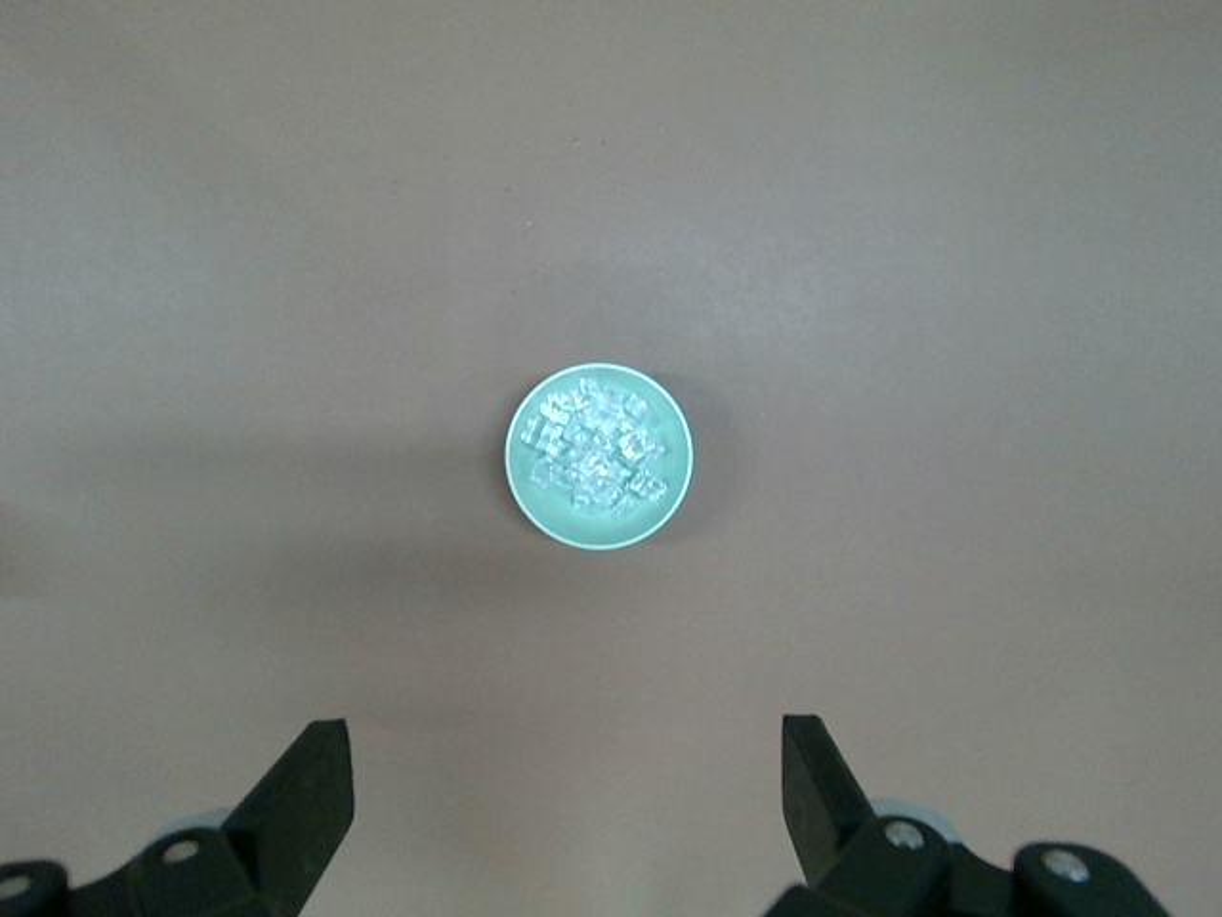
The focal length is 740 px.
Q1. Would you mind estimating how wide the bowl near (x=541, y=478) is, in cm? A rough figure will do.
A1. I'd say 14 cm.

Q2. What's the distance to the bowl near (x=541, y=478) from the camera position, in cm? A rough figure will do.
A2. Approximately 56 cm.

